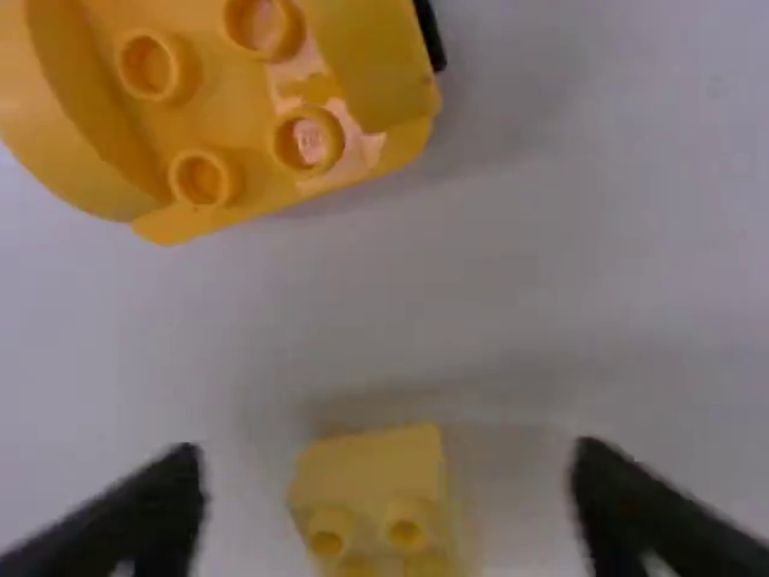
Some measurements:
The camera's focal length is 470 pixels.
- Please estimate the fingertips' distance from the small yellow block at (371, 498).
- 0.3 inches.
